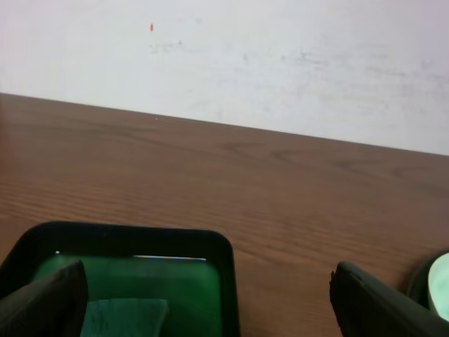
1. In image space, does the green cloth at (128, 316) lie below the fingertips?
yep
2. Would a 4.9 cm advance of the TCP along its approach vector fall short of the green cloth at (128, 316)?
yep
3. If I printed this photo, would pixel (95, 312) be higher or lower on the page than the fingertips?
lower
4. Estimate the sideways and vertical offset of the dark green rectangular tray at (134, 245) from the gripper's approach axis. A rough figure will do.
7 cm left, 12 cm down
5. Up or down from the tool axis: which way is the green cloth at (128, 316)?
down
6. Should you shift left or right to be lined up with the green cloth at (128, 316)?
left
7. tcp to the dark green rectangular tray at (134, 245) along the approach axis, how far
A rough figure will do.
approx. 16 cm
